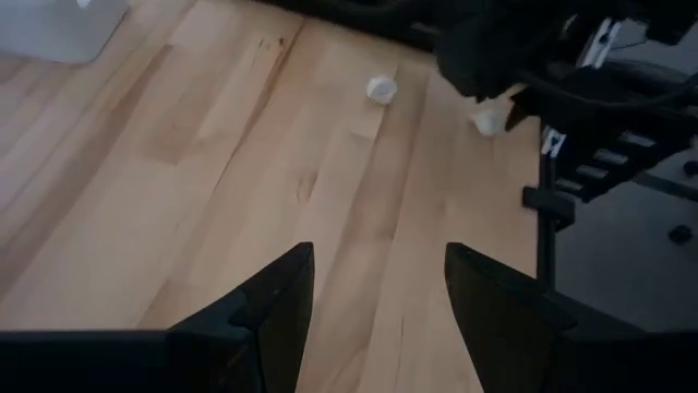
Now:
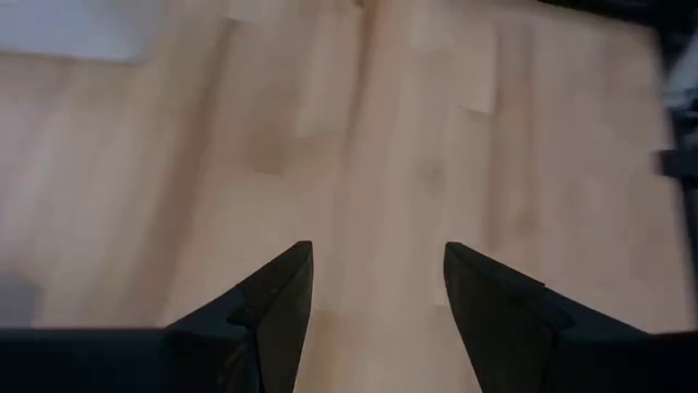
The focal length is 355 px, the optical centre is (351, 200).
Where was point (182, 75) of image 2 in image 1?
[115, 80]
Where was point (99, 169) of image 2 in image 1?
[20, 141]
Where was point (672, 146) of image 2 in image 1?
[537, 184]
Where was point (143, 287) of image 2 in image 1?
[23, 238]
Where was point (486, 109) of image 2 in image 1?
[369, 136]
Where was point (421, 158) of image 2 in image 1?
[300, 167]
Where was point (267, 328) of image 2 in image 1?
on the gripper
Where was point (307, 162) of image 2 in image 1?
[198, 157]
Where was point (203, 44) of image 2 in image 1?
[141, 59]
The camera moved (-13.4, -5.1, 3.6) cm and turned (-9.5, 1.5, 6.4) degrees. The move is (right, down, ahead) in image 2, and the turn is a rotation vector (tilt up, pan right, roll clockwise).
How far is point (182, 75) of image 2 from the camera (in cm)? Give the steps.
In image 1: (115, 80)
Lens distortion: small
Without the rotation = (115, 80) rotated by (9.5, -1.5, -6.4) degrees = (68, 38)
Shift in x = 68 − 182 = -114 px
Pixels from centre = 68 − 351 = -283 px
Depth = (focal length × move right − pixels from centre × move ahead) / shift = (355 × (-13.4) − (-283) × 3.6) / (-114) = (-4757 − (-1018.8)) / (-114) = -3738.2 / (-114) = 32.8 cm
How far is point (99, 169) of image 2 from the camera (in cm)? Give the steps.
In image 1: (20, 141)
Lens distortion: small
Without the rotation = (20, 141) rotated by (9.5, -1.5, -6.4) degrees = (-18, 117)
Shift in x = -18 − 99 = -117 px
Pixels from centre = -18 − 351 = -369 px
Depth = (focal length × move right − pixels from centre × move ahead) / shift = (355 × (-13.4) − (-369) × 3.6) / (-117) = (-4757 − (-1328.4)) / (-117) = -3428.6 / (-117) = 29.3 cm
